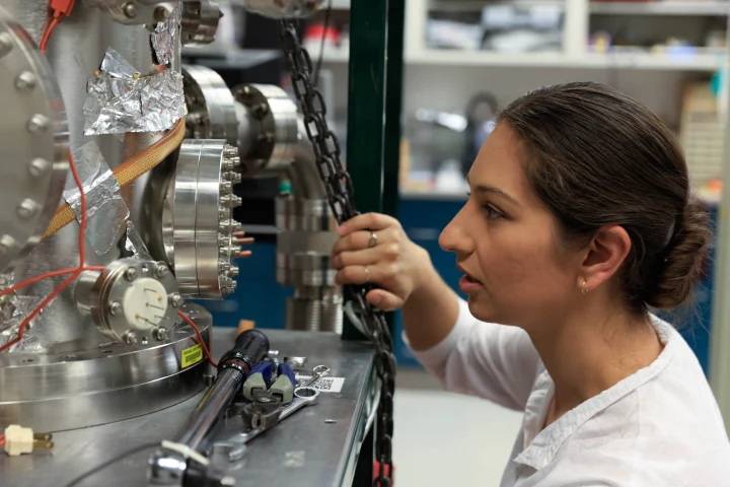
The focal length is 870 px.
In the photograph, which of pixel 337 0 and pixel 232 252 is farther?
pixel 337 0

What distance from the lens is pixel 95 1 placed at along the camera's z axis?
30.3 inches

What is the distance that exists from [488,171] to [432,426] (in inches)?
106

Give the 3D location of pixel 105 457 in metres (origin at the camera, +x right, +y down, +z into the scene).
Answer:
(-0.22, 0.18, 0.74)

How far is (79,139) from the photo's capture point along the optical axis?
0.82 m

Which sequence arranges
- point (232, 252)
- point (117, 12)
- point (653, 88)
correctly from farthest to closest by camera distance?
point (653, 88) → point (232, 252) → point (117, 12)

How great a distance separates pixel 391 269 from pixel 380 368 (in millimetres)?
136

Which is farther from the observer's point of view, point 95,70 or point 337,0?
point 337,0

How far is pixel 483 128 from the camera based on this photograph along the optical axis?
14.1 ft

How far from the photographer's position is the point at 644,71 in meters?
4.51

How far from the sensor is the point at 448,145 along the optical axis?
4.44 meters

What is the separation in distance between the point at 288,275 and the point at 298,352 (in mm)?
219

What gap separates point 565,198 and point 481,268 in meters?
0.14

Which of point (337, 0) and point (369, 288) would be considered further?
point (337, 0)

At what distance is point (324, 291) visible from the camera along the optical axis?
1.33m

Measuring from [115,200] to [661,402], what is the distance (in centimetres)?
64

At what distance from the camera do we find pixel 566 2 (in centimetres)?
405

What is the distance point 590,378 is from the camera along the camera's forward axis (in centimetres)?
109

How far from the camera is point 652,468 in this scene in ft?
3.05

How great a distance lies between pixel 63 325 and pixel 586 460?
567mm

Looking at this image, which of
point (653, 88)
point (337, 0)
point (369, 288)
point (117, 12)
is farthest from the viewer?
point (653, 88)

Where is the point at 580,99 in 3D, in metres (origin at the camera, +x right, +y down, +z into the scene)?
(0.26, -0.17, 1.04)

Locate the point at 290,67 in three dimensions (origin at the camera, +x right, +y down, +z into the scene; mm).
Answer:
(-94, -222, 1097)
